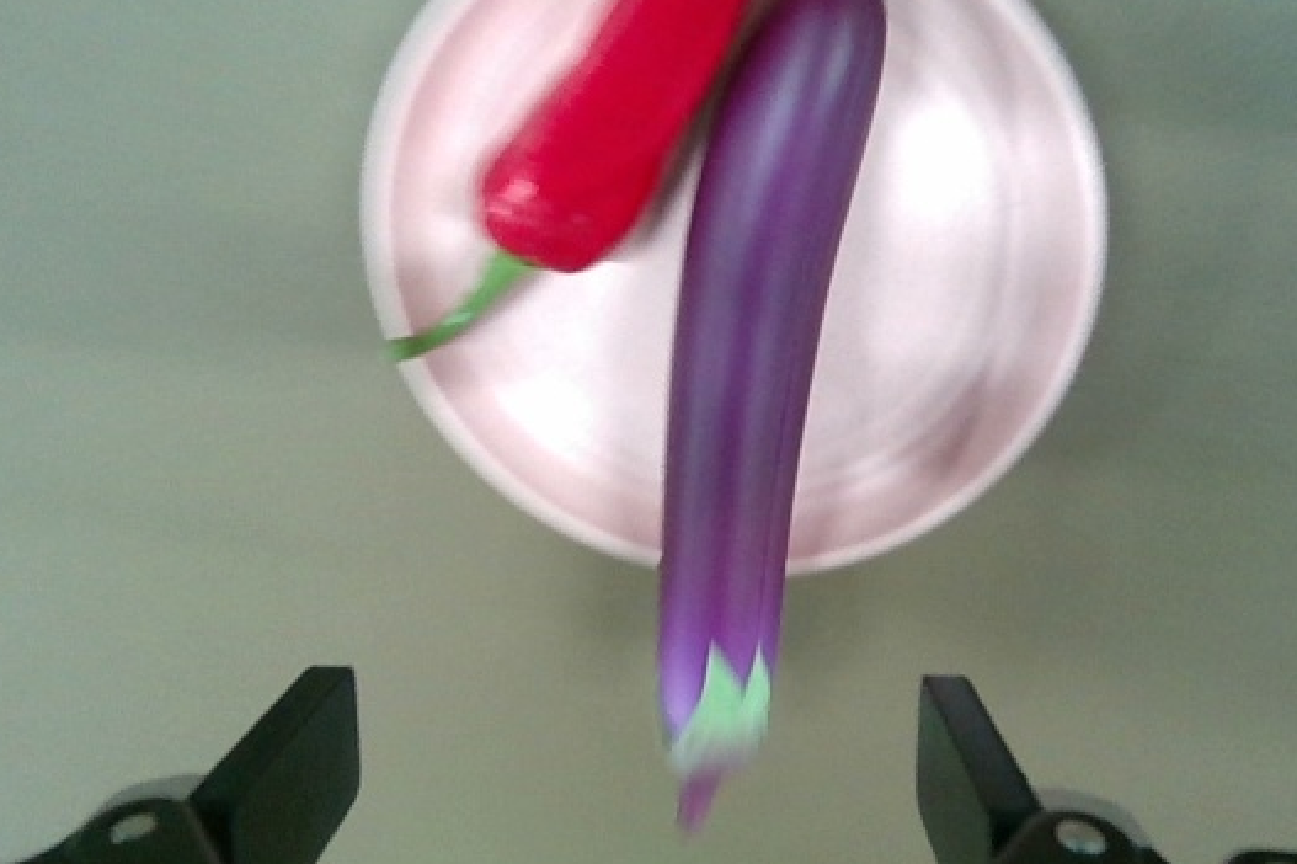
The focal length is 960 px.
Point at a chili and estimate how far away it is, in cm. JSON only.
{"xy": [646, 67], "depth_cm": 22.2}
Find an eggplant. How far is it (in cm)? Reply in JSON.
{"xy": [754, 363], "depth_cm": 24.2}
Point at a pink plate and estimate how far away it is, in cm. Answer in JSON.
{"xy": [988, 382], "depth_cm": 27.7}
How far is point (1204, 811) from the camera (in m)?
0.351
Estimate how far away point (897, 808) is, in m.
0.369
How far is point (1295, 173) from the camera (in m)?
0.254
